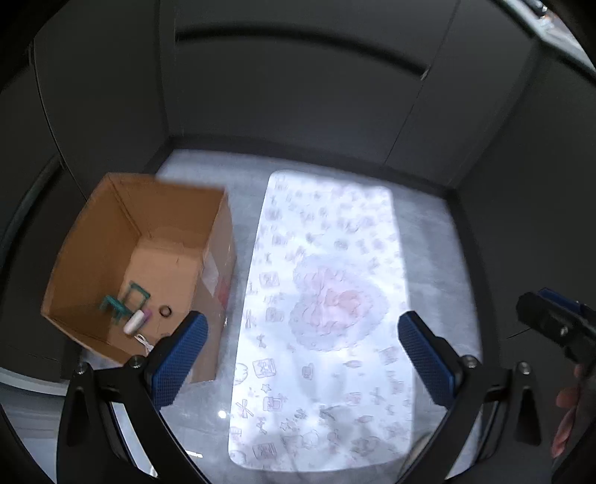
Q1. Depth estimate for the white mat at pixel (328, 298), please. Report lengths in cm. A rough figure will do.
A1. 50

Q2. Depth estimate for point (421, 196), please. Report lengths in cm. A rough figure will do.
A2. 76

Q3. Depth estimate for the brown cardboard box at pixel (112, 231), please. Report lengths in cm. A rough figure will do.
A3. 35

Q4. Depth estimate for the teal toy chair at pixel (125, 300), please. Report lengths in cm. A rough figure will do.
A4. 39

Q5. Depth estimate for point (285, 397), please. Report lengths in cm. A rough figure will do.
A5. 37

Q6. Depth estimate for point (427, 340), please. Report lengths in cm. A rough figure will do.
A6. 8

